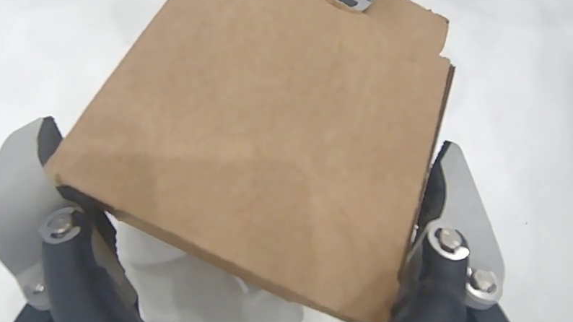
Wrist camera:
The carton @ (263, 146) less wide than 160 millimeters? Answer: yes
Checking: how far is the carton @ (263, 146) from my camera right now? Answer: 99 millimeters
